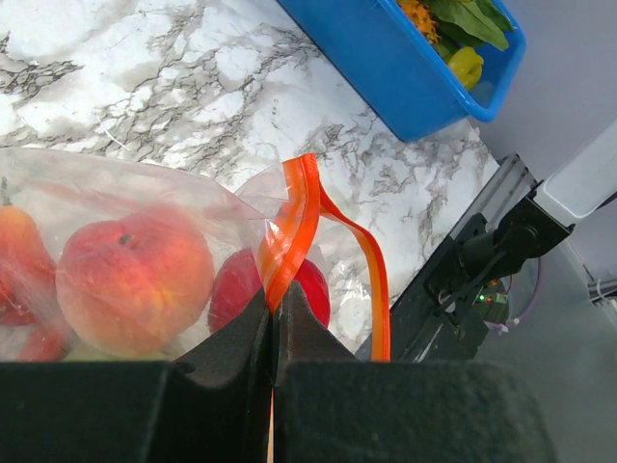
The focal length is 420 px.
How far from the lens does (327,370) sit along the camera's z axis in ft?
0.11

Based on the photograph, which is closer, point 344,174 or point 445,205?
point 344,174

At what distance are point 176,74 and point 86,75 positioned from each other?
0.09 metres

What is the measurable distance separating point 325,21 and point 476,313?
43.0cm

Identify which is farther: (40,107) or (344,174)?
(344,174)

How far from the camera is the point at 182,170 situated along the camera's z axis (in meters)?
0.39

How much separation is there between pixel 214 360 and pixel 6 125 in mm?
342

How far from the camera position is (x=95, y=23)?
1.295ft

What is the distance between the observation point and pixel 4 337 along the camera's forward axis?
0.26 metres

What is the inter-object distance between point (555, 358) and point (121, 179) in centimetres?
65.1

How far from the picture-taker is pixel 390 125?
1.952ft

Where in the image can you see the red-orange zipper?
(299, 217)

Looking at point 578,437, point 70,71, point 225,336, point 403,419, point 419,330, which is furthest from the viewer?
point 578,437

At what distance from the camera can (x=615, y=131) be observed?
0.40 m

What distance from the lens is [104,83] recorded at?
1.240 feet

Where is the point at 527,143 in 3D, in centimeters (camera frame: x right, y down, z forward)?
(39.7, -16.0, 76.4)

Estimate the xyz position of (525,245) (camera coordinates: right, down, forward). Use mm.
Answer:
(247, 16, 479)

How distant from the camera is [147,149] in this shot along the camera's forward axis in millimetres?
380

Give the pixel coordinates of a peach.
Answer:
(136, 280)
